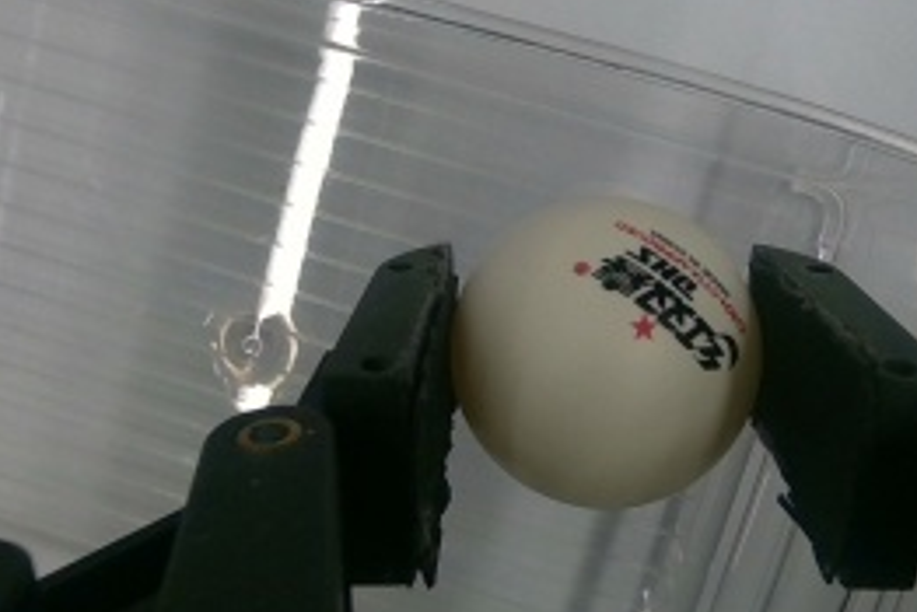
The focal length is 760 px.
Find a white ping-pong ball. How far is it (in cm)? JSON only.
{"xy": [600, 354], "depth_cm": 7.2}
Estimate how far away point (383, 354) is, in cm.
7.4
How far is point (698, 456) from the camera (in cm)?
7.7
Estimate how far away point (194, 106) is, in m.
0.191
